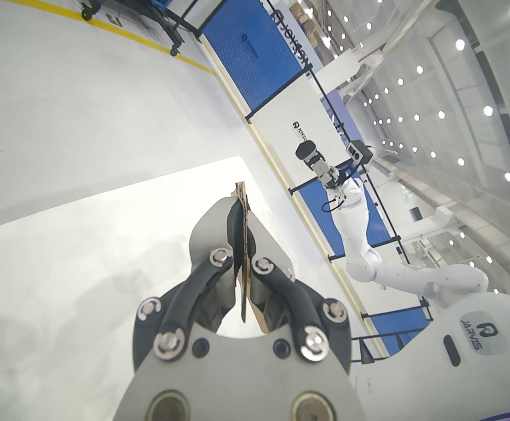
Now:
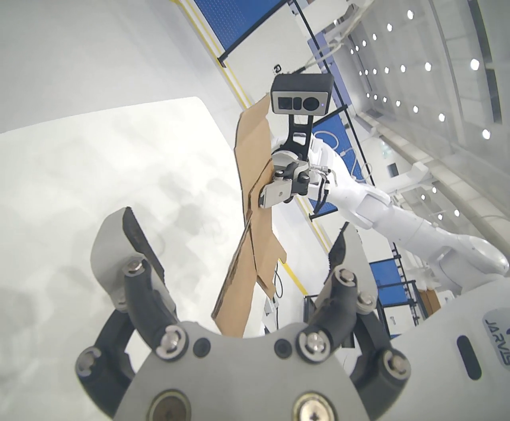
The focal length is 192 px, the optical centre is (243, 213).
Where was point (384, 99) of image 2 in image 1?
[400, 146]
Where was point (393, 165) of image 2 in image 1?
[416, 209]
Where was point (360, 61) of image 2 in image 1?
[374, 113]
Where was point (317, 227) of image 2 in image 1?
[337, 270]
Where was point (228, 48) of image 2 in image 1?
[254, 109]
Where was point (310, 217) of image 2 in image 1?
[329, 258]
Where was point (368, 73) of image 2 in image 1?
[383, 122]
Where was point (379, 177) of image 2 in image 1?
[401, 222]
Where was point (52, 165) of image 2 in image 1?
[166, 201]
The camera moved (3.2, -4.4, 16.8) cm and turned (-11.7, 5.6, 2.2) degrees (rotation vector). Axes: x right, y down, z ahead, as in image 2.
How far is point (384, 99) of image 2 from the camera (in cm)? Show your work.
Match in image 1: (400, 146)
Lens distortion: too large to triangulate
Depth by eye ≈ 534.9 cm
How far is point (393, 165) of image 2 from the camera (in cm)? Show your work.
Match in image 1: (416, 209)
Lens distortion: too large to triangulate
Depth by eye ≈ 510.4 cm
